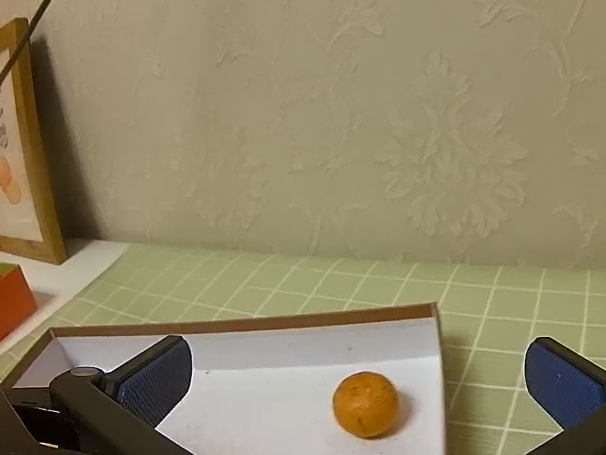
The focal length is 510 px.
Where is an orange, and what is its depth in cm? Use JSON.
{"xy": [366, 406], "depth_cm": 27.4}
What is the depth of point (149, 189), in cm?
61.0
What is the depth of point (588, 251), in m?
0.414
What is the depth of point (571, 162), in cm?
38.9
